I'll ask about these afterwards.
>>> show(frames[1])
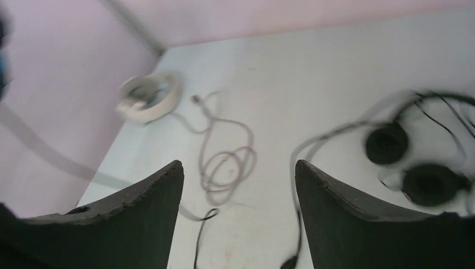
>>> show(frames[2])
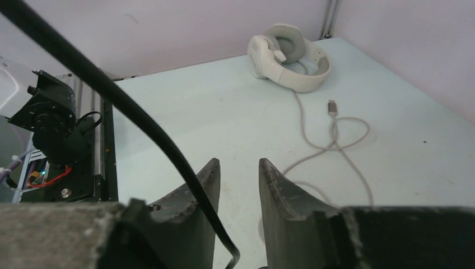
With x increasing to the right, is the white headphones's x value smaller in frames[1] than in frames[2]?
yes

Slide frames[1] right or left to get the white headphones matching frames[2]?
right

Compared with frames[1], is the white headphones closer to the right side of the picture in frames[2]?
yes

